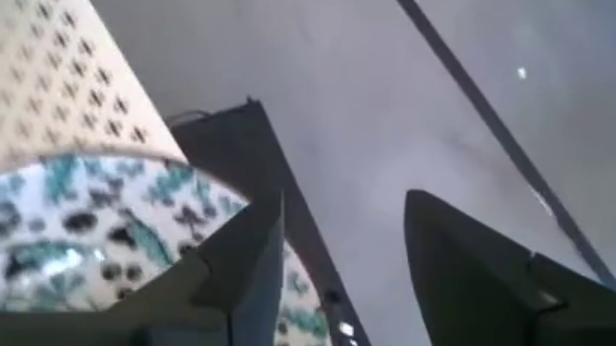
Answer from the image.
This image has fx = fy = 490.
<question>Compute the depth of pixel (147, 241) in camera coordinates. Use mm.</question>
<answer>Roughly 163mm.</answer>
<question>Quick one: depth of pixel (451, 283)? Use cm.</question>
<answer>Somewhere near 8.2cm.</answer>
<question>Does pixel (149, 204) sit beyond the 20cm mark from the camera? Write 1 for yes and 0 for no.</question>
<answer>0</answer>
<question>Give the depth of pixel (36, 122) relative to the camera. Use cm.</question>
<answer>Roughly 21.6cm.</answer>
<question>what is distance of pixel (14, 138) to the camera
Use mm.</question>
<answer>Close to 210mm.</answer>
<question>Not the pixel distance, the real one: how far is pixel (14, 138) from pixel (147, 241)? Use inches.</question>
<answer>Around 3.9in, point to point.</answer>
